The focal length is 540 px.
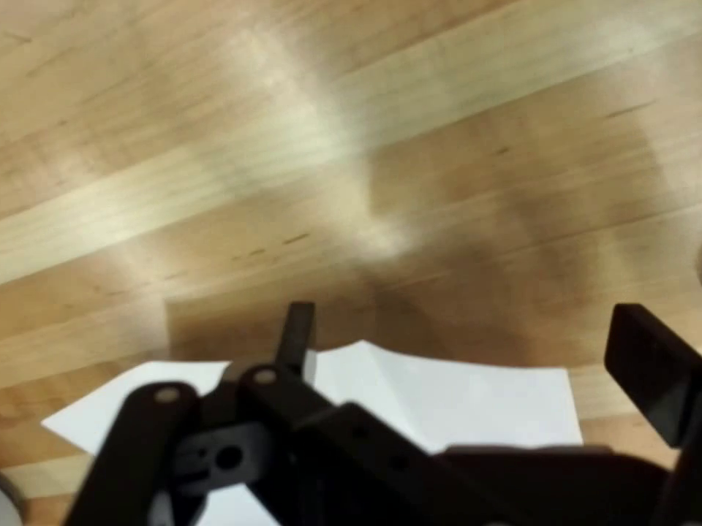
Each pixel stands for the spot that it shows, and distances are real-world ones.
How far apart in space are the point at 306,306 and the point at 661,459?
0.567ft

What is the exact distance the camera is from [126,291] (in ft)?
0.798

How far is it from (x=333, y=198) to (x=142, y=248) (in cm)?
8.9

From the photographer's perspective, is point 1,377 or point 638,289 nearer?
point 638,289

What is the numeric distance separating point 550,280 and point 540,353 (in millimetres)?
33

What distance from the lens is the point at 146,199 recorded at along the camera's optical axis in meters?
0.217

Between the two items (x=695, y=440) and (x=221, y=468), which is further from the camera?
(x=221, y=468)

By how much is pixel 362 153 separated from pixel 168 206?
8.4 centimetres

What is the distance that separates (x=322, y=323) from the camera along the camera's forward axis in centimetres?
22.8

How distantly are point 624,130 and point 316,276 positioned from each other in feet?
0.397

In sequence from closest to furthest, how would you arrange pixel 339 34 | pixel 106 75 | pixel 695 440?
pixel 695 440 < pixel 339 34 < pixel 106 75

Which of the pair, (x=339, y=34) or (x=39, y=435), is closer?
(x=339, y=34)

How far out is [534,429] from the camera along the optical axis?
0.722 ft

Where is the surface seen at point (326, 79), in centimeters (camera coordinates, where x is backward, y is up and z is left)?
(-17.8, 6.1, 0.8)

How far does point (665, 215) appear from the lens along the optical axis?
0.174 metres

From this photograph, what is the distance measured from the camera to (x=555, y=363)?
0.211 meters

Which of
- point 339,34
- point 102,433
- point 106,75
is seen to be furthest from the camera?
point 102,433

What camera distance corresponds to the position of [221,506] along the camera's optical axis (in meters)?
0.291

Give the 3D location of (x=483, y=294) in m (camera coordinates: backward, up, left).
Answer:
(-0.203, -0.012, -0.051)

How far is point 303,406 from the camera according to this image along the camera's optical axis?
10.3 centimetres

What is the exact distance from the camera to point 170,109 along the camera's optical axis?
19.6cm

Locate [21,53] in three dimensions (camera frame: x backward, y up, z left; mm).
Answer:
(-200, 77, 120)

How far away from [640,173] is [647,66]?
3.3cm
